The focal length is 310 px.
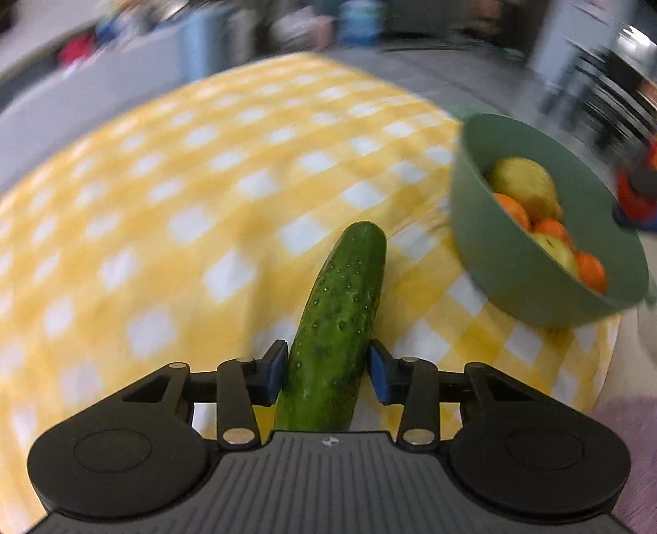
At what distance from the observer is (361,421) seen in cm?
15.0

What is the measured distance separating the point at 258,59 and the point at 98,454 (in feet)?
6.41

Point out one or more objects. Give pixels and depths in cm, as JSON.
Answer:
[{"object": "tabletop", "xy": [185, 206], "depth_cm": 21.6}, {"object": "cucumber", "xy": [337, 329], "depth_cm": 13.1}, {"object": "bowl", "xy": [513, 263], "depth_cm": 15.6}]

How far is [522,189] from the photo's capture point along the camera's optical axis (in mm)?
218

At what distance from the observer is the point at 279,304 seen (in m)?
0.18

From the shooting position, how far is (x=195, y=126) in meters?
0.28

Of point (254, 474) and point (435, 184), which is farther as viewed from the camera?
point (435, 184)

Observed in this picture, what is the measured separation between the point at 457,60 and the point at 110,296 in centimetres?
299.4

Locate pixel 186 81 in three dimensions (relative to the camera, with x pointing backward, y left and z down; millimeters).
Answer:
(-1170, 706, -941)

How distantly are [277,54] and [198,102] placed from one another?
1692 millimetres

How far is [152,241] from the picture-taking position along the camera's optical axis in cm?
19.5

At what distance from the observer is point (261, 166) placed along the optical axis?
24.8cm

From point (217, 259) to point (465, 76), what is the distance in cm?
244.8

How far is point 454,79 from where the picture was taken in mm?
1701

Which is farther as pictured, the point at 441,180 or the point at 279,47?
the point at 279,47

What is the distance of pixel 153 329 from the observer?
161mm

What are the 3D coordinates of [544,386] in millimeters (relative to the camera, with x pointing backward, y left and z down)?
(-167, -152, 80)

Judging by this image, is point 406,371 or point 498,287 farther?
point 498,287
